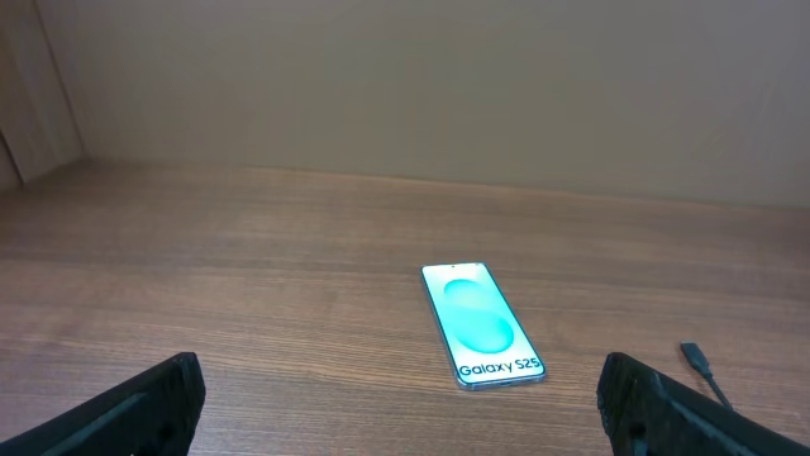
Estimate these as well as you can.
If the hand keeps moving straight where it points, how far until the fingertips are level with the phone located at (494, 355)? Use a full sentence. For the fingertips to be even with the phone located at (494, 355), the arm must advance 0.174 meters.
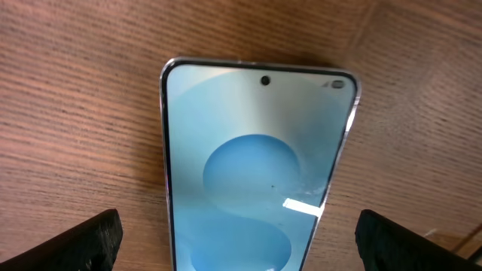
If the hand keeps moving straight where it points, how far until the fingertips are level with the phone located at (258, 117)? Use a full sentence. For the fingertips to be even with the phone located at (258, 117), the arm must advance 0.014 meters.
